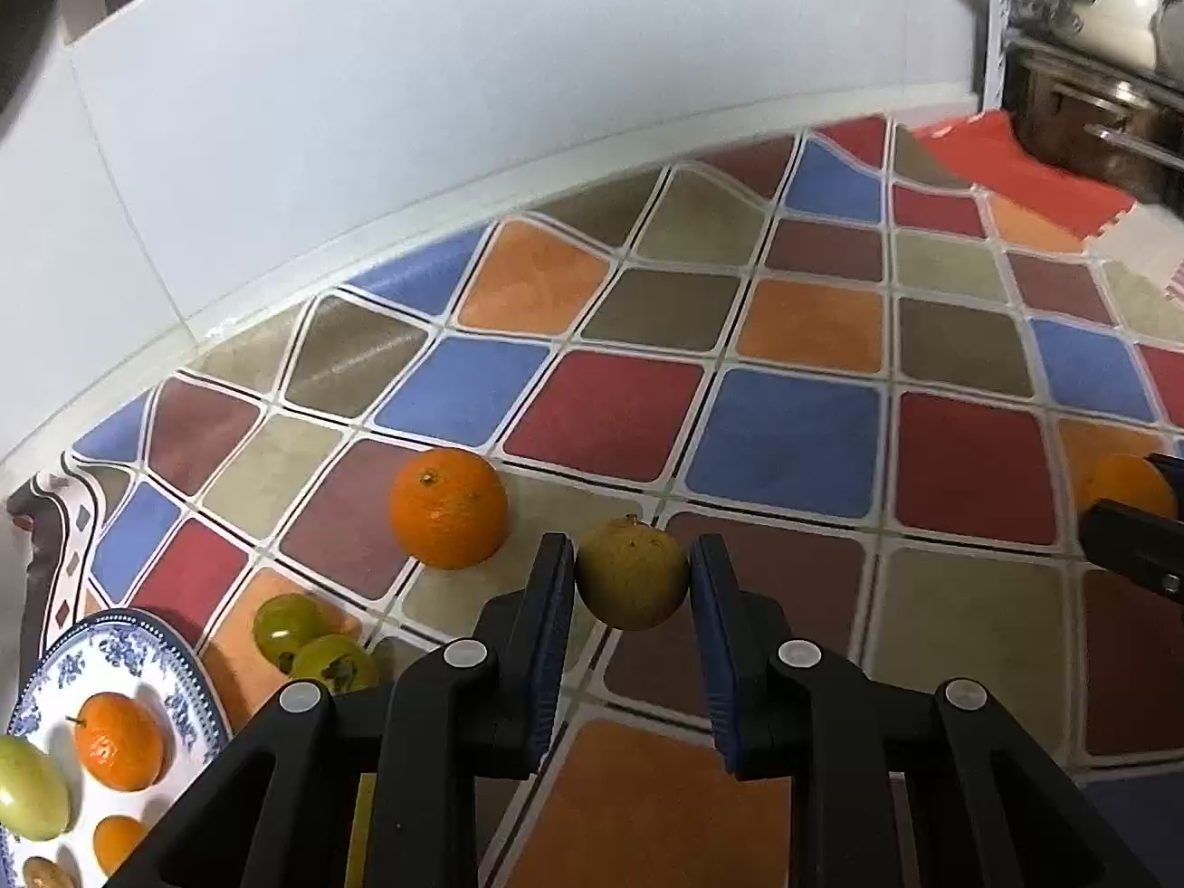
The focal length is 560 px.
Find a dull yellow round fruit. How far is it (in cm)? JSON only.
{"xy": [629, 563], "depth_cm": 11.5}
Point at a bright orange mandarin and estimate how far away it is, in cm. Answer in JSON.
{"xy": [448, 498], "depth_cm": 16.9}
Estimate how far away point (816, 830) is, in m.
0.045
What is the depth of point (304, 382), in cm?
27.1
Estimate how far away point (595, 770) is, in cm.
13.0
